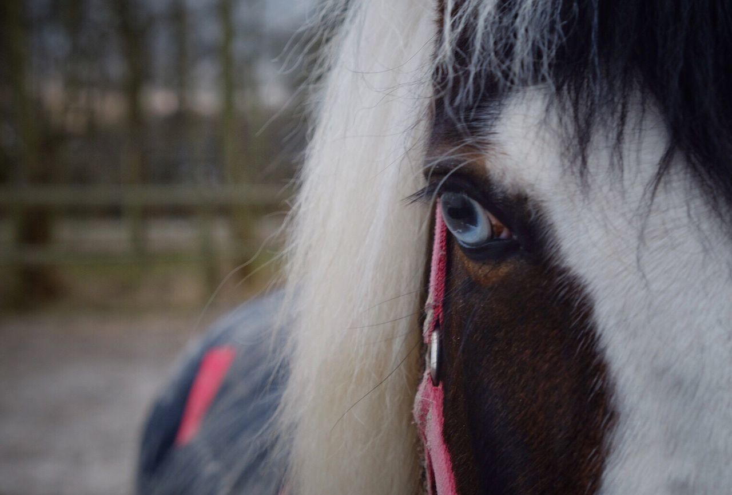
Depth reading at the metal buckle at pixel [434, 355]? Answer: The camera is separated from the metal buckle at pixel [434, 355] by 52.8cm.
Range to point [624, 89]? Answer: The z-distance from the camera to point [624, 89] is 44.0cm.
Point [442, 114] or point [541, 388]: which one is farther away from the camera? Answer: Depth comparison of point [442, 114] and point [541, 388]: the farther is point [442, 114].
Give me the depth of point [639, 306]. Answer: The camera is separated from point [639, 306] by 41.4cm.
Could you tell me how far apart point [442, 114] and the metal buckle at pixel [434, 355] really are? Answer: The estimated distance from the metal buckle at pixel [434, 355] to point [442, 114] is 16.3cm.
